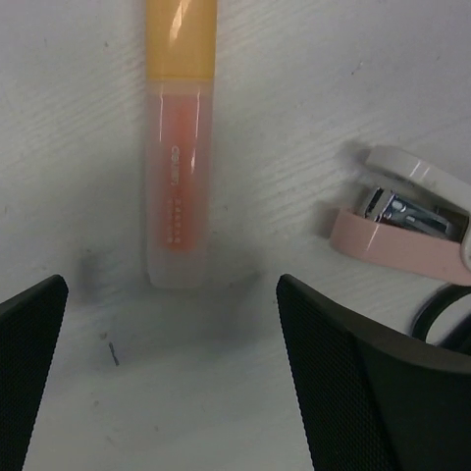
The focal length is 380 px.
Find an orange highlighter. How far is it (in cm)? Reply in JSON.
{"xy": [180, 25], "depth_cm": 12.0}
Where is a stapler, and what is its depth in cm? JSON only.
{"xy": [435, 235], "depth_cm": 13.9}
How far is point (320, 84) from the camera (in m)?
0.143
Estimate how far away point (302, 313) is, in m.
0.119
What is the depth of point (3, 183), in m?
0.149
